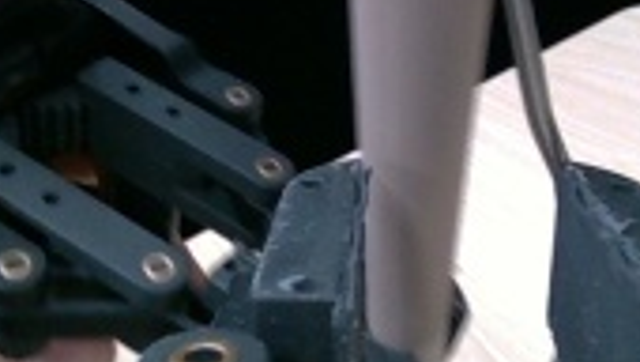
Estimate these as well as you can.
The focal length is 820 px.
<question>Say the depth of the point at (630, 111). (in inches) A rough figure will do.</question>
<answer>21</answer>
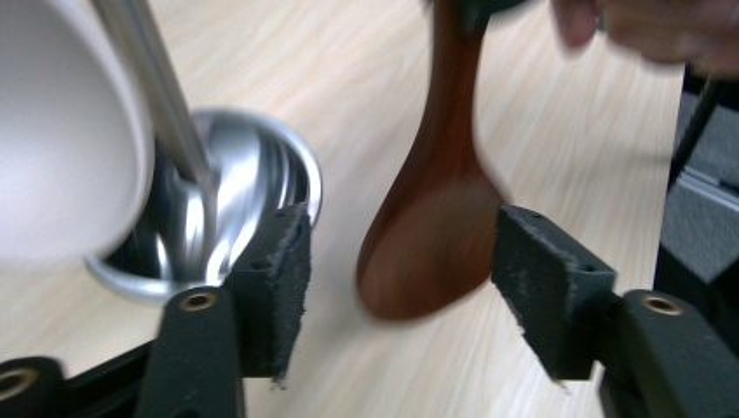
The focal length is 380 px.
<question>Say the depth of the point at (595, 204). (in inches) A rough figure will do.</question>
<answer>11</answer>
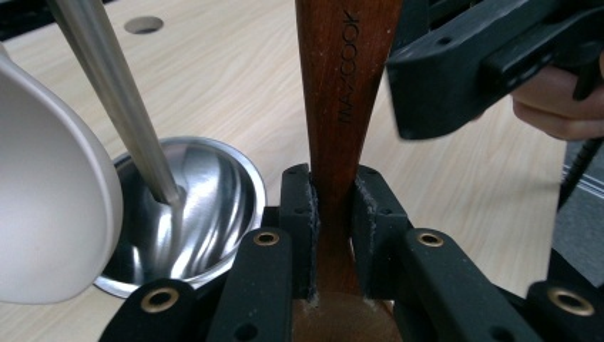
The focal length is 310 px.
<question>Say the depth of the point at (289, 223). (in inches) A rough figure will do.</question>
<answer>3</answer>
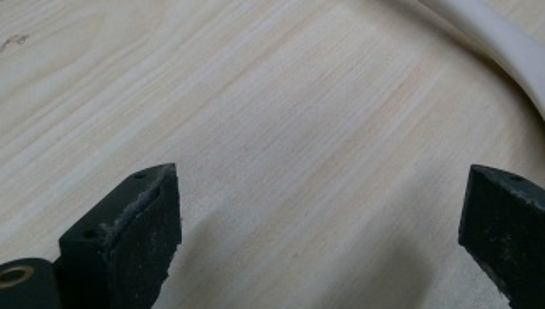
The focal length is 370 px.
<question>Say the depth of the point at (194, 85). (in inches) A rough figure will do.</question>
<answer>5</answer>
